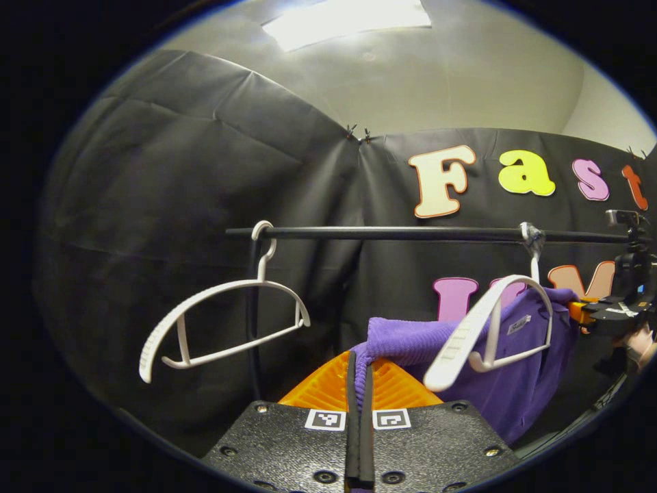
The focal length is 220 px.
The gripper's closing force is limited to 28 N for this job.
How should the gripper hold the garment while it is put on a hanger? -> Gently by the edge, without overstretching it
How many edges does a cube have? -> A cube has 12 edges.
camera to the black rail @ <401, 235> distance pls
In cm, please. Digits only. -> 23.5
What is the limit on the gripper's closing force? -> 28 N
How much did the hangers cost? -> Can't tell from the photo
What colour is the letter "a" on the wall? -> Yellow-green
